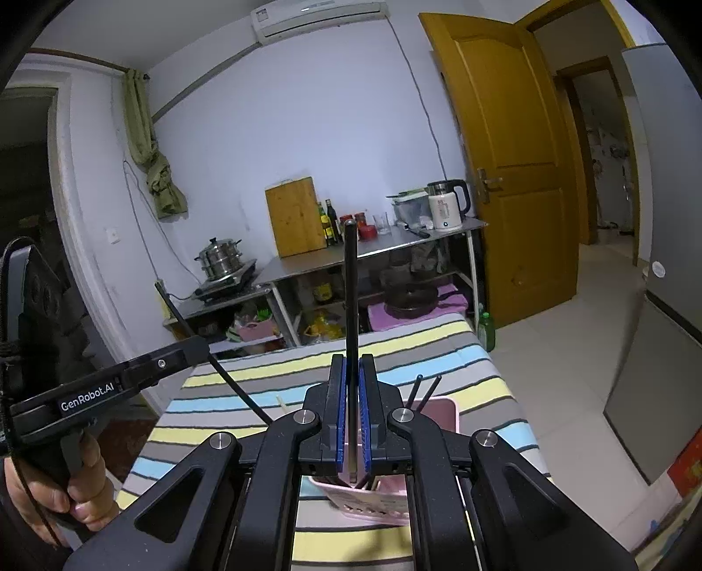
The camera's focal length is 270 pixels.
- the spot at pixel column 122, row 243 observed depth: 3.5 ft.
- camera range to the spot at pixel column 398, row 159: 4.8 ft.
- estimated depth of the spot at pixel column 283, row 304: 4.4 ft.
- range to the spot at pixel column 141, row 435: 4.4 ft.
